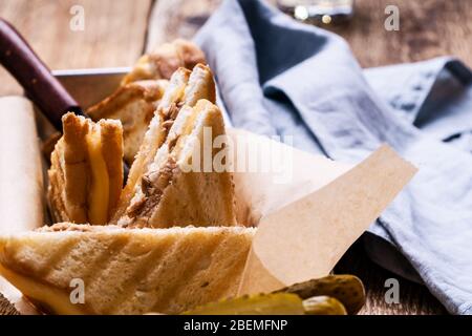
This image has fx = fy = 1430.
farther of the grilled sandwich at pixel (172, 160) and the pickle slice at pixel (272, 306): grilled sandwich
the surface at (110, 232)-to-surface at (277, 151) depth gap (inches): 7.2
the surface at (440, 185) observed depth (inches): 38.6
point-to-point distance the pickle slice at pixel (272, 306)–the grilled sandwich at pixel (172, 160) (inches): 5.7
